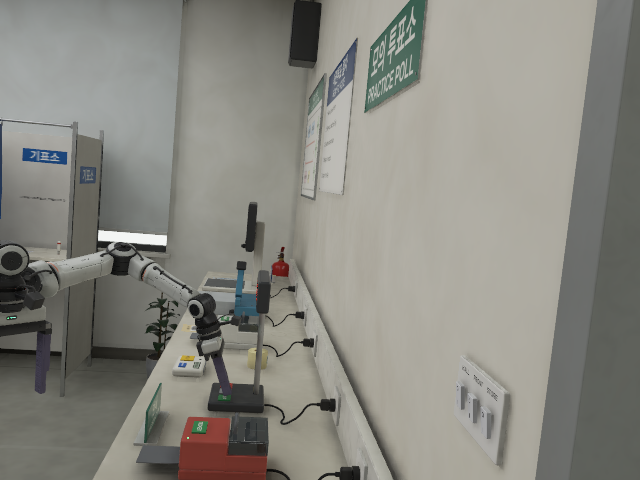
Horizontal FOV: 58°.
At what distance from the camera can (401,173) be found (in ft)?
4.183

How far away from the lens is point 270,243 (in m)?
4.490

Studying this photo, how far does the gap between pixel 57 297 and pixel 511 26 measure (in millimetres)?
4080

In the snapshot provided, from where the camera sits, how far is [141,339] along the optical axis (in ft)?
14.633

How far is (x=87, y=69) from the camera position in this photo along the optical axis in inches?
162.62

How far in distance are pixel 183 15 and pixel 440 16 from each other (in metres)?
3.624

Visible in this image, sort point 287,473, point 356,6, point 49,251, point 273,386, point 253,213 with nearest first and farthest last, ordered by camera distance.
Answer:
point 287,473 → point 273,386 → point 356,6 → point 253,213 → point 49,251

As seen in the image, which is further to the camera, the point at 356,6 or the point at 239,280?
the point at 239,280

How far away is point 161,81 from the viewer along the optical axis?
4.193 m

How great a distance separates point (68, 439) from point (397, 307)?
8.439ft

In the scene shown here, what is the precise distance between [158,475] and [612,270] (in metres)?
1.100

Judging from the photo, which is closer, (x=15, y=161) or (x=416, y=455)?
(x=416, y=455)

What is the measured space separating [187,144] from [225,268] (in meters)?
0.987

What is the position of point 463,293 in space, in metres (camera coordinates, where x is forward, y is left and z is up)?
(0.850, -0.212, -0.079)

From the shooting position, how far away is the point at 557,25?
0.634 metres

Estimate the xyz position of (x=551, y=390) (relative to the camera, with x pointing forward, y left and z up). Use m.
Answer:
(0.559, -0.225, -0.146)

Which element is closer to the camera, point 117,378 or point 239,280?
point 239,280

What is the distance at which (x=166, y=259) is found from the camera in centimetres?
441.8

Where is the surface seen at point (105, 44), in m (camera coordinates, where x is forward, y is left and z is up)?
(4.126, 1.536, 1.400)

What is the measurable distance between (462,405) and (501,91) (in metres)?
0.428

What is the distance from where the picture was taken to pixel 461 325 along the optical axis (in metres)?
0.848

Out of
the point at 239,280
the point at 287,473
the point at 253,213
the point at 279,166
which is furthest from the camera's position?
the point at 279,166

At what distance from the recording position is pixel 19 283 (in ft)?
3.445
